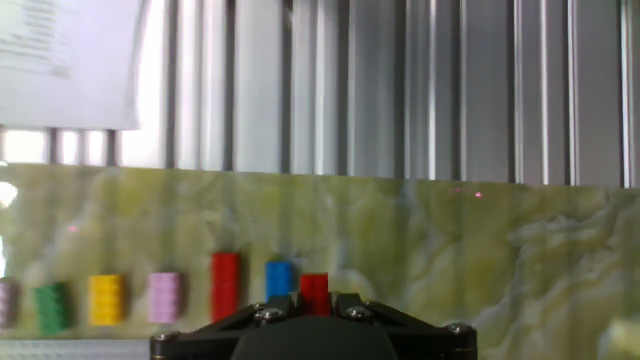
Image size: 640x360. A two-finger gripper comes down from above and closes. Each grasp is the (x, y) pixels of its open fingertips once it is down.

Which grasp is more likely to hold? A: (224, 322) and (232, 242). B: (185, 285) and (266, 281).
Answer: A

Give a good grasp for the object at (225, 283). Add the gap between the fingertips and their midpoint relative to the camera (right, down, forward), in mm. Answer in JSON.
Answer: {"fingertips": [[196, 282], [255, 281]], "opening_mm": 38, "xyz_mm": [-64, 70, 299]}

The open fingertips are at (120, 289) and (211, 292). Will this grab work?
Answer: No

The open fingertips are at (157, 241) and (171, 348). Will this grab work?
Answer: Yes

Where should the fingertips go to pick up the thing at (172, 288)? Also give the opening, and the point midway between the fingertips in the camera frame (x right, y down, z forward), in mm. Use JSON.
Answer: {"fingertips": [[136, 294], [195, 294]], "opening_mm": 38, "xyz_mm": [-103, 78, 298]}

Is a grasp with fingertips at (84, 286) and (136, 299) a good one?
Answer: Yes

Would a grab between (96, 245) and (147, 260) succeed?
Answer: No

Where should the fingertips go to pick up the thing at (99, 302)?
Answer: [[79, 299], [138, 297]]

